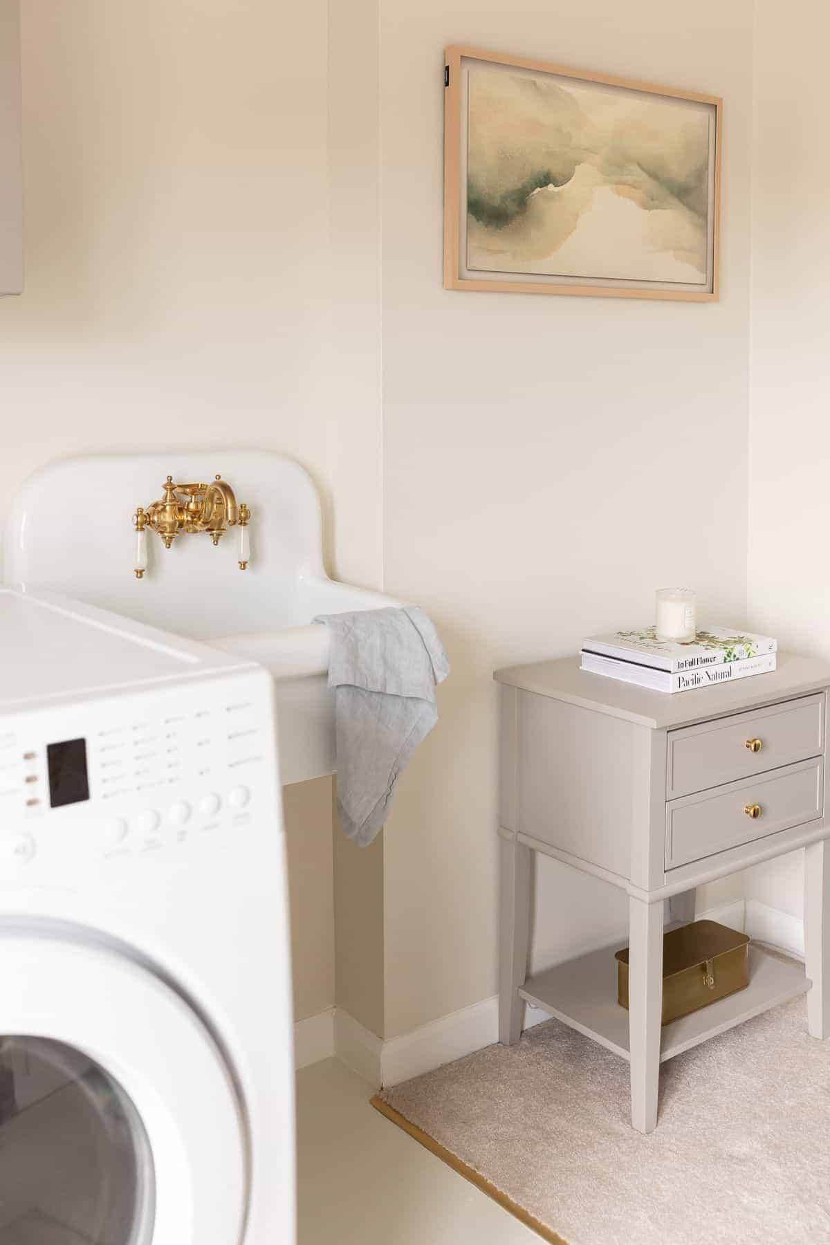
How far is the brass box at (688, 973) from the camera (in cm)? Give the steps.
Edges: (617, 998), (749, 947)
Actual size ≈ 25.7 cm
Size in the image = √((749 - 617)² + (998 - 947)²) = 142 px
Focal length ≈ 1180 px
Distance from the camera = focal length · actual size / size in the image = 1180 · 25.7 / 142 = 213.6 cm
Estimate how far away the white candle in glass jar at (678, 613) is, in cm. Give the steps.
Edges: (675, 590), (676, 642)
Actual size ≈ 9.2 cm
Size in the image = √((676 - 675)² + (642 - 590)²) = 52 px
Distance from the camera = focal length · actual size / size in the image = 1180 · 9.2 / 52 = 208.8 cm
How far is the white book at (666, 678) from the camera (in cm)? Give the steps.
Edges: (580, 668), (774, 671)
Actual size ≈ 33.5 cm
Size in the image = √((774 - 580)² + (671 - 668)²) = 194 px
Distance from the camera = focal length · actual size / size in the image = 1180 · 33.5 / 194 = 203.8 cm
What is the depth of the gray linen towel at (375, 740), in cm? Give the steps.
Edges: (345, 612), (369, 844)
Actual size ≈ 32.2 cm
Size in the image = √((369 - 345)² + (844 - 612)²) = 233 px
Distance from the camera = focal length · actual size / size in the image = 1180 · 32.2 / 233 = 163.1 cm
